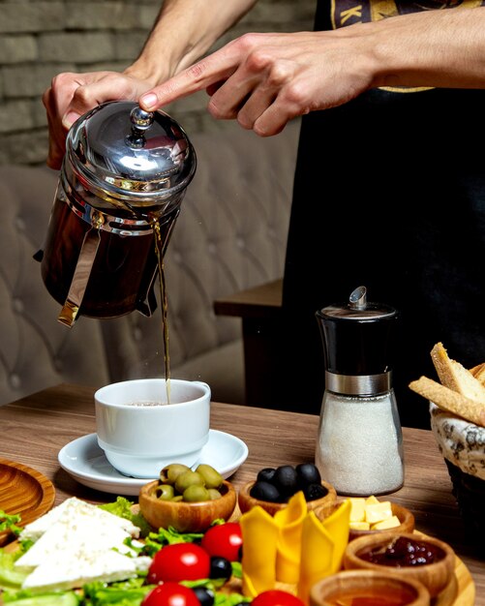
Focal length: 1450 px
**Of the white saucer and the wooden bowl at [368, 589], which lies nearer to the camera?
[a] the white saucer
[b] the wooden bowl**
b

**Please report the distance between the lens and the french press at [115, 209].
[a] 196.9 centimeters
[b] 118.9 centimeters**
b

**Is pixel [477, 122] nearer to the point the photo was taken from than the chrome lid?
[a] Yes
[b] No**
b

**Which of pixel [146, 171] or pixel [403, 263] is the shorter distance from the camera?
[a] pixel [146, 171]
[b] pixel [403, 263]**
a

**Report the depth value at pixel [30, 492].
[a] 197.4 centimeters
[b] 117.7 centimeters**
b

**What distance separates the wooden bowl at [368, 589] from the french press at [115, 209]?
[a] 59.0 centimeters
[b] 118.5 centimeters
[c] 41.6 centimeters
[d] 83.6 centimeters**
c

